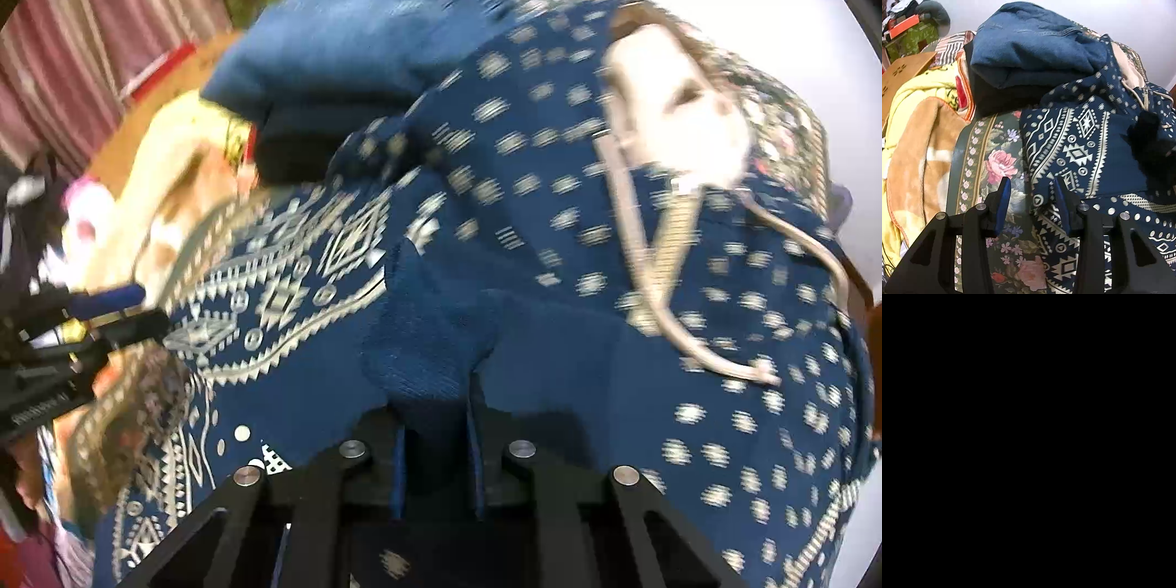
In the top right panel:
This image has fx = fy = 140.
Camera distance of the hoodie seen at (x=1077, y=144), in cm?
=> Approx. 17.6 cm.
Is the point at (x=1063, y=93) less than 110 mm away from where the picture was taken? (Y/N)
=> N.
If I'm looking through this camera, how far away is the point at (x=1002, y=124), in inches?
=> Approx. 9.4 in.
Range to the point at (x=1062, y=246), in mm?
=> Approx. 117 mm.
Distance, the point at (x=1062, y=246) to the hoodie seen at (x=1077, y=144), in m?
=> Approx. 0.128 m.
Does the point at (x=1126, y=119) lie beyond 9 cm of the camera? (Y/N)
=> Y.
